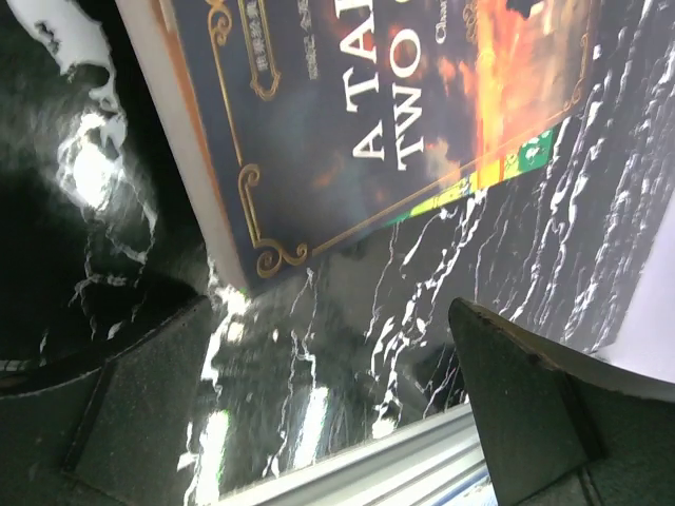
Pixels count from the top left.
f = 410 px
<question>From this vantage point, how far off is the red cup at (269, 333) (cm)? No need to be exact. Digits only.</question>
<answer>no red cup visible</answer>
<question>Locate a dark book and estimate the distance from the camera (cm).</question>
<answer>(348, 116), 11cm</answer>
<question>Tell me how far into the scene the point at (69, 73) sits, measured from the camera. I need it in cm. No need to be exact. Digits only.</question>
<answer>11</answer>
